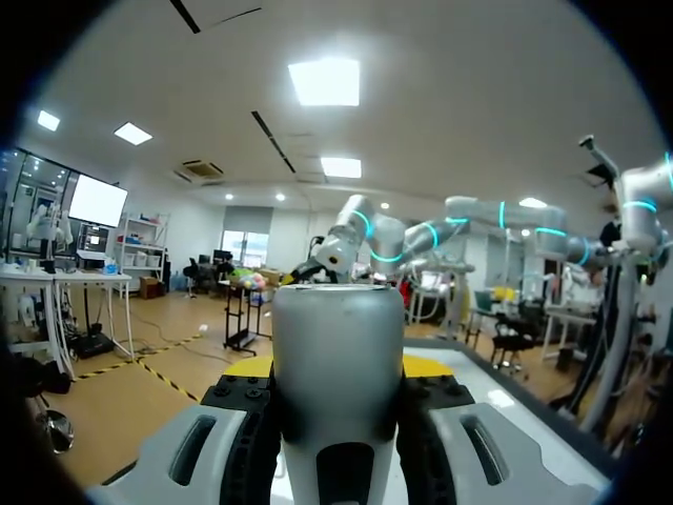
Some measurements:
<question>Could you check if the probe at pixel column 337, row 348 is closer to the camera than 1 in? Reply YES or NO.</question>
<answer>NO.</answer>
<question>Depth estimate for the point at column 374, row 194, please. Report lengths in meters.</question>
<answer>4.131 m.</answer>
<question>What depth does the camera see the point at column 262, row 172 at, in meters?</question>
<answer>3.616 m.</answer>
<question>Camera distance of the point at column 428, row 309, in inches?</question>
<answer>176.4 in.</answer>
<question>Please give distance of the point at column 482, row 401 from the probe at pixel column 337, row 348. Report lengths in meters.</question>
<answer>0.499 m.</answer>
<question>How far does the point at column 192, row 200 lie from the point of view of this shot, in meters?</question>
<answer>4.350 m.</answer>
